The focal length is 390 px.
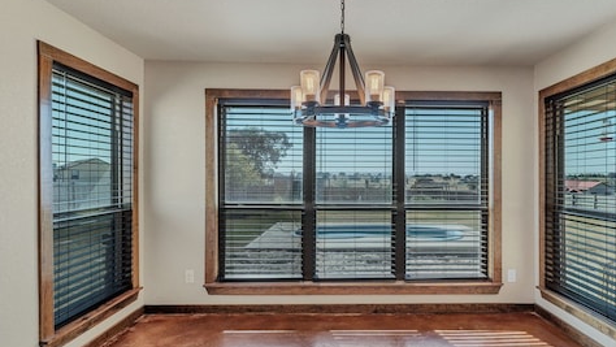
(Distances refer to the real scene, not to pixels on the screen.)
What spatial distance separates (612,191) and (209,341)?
3.32 metres

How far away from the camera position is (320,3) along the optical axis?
249cm

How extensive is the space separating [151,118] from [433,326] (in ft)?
10.7

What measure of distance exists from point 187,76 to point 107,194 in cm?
131

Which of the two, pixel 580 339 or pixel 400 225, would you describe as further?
pixel 400 225

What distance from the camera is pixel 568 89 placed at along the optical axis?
123 inches

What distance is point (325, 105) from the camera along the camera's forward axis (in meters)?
2.11

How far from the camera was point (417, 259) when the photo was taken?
3.86m

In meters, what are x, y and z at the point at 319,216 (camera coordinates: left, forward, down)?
(-0.12, 3.90, 0.43)

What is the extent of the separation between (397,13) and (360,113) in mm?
940

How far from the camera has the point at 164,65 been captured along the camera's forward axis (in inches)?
154

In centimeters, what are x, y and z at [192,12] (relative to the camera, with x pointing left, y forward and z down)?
(77, 272, -109)

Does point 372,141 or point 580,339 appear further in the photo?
point 372,141

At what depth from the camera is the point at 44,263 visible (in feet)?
8.72

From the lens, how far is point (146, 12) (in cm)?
276

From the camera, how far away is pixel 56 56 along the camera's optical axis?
109 inches

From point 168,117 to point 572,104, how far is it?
369cm

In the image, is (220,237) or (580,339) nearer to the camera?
(580,339)

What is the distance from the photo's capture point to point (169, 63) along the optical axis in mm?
3908

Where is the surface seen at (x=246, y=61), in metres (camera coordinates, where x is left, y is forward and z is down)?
(0.58, 3.82, -1.07)

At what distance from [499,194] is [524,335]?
1.31 metres
